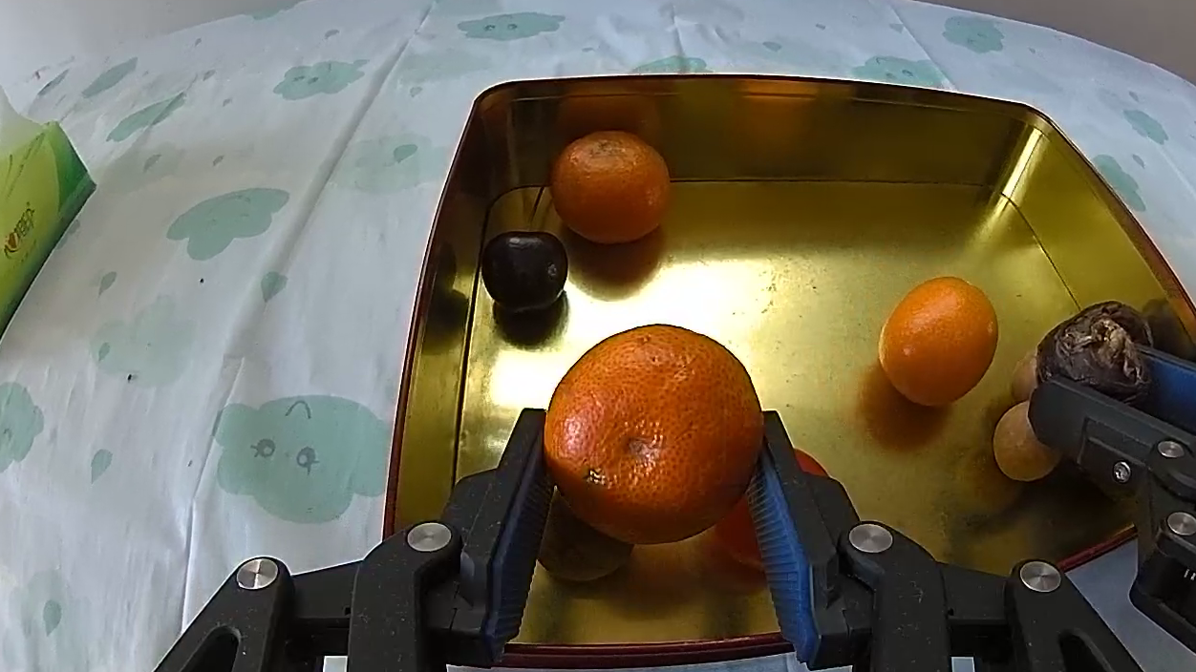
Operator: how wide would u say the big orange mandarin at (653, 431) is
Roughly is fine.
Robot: Roughly 39 millimeters
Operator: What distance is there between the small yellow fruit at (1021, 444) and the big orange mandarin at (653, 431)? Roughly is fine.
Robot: Roughly 116 millimeters
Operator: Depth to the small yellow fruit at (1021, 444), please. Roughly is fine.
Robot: Roughly 138 millimeters
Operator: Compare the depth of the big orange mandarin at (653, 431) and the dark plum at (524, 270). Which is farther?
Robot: The dark plum
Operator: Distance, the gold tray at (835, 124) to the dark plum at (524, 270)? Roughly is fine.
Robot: Roughly 136 millimeters
